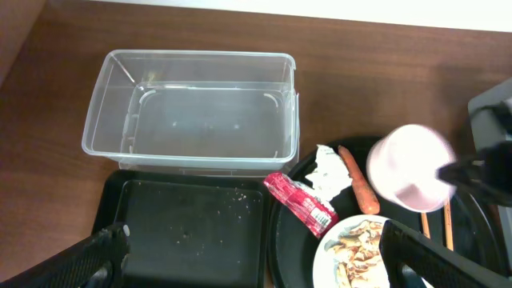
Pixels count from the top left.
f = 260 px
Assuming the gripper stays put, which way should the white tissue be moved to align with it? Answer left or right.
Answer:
left
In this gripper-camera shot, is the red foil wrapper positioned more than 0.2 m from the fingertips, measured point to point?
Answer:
yes
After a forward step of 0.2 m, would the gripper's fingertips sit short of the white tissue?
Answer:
yes
